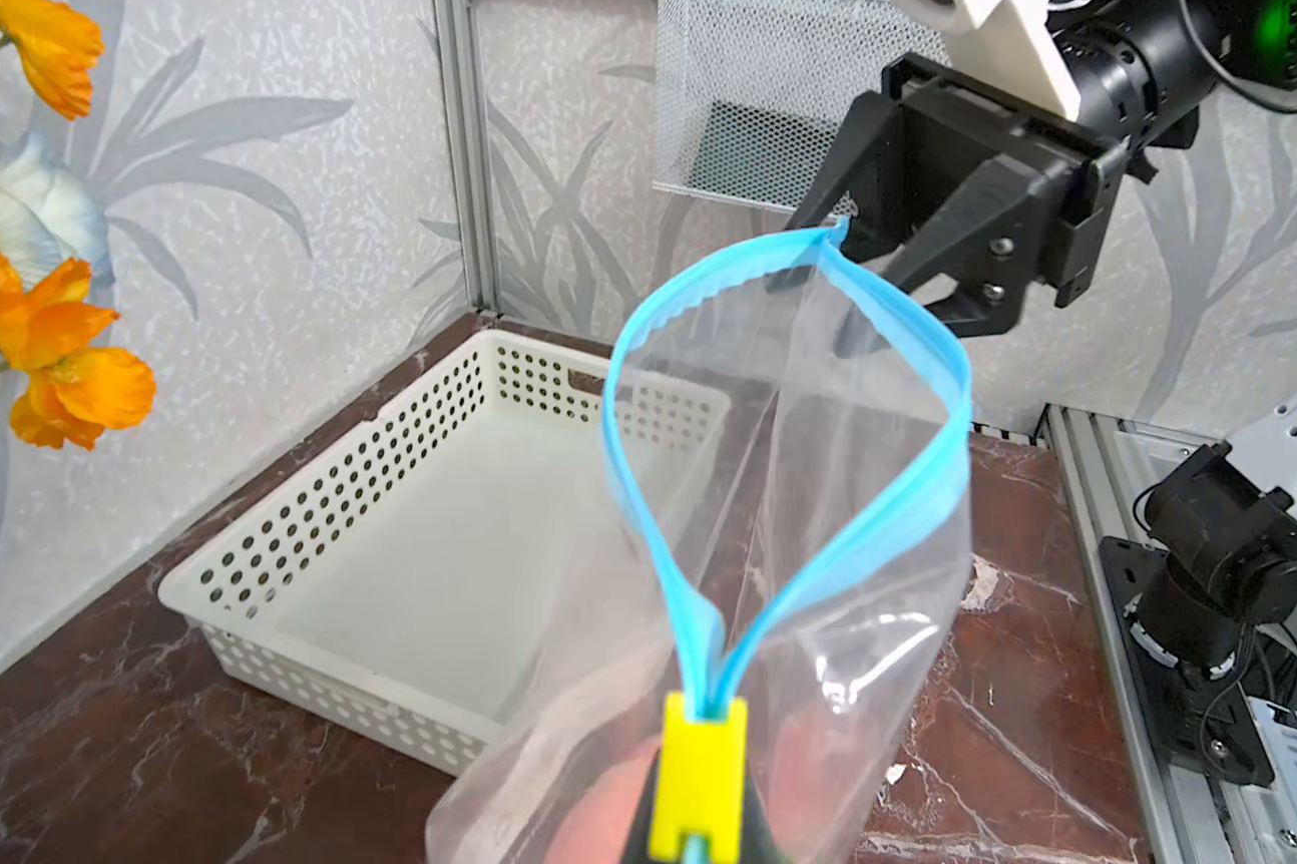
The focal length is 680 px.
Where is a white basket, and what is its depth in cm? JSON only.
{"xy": [367, 596], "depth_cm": 49.2}
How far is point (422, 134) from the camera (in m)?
0.775
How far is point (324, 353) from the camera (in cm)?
69.3
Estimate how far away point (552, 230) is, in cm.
86.7
